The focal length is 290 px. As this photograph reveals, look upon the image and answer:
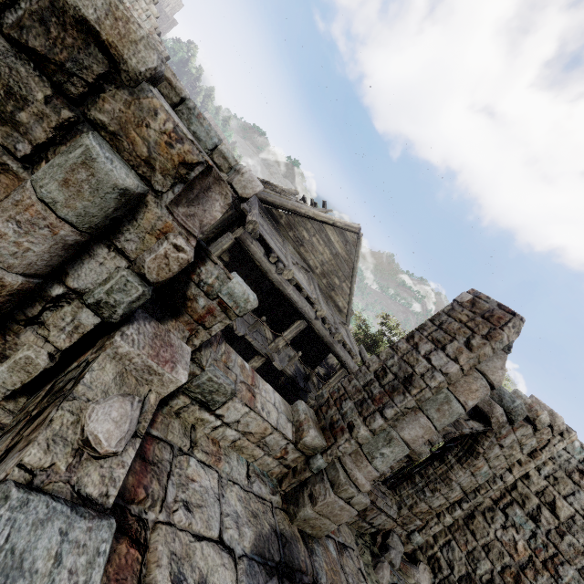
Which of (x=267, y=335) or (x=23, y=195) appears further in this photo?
(x=267, y=335)

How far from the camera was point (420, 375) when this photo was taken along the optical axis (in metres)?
5.47

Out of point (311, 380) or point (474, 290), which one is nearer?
point (474, 290)

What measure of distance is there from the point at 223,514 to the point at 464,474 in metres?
6.74

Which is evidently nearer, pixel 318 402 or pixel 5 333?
pixel 5 333

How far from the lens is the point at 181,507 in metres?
3.41

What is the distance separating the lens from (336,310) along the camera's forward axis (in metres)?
15.1

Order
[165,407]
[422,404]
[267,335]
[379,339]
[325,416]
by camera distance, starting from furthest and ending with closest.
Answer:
[379,339] > [267,335] > [325,416] > [422,404] > [165,407]

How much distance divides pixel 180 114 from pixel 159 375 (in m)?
2.93

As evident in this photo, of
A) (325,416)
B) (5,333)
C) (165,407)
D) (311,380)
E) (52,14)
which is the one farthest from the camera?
(311,380)

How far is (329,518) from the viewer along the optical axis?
529 cm

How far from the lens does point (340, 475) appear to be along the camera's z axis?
5.16 meters

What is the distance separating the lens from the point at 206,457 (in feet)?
14.2

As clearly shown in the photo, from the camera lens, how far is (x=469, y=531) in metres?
7.76

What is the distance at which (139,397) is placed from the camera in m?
2.62

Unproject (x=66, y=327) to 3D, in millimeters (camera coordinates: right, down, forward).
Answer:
(-1855, 289, 2398)

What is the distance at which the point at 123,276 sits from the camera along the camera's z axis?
230 cm

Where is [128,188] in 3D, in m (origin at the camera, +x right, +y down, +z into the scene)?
(-1.08, -0.69, 1.93)

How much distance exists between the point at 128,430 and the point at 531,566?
31.9 ft

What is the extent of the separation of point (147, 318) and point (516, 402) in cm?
798

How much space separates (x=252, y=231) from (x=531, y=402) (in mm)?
8990

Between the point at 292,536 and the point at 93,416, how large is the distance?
448 centimetres

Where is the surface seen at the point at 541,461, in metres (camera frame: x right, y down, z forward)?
(6.73, 4.57, 7.88)
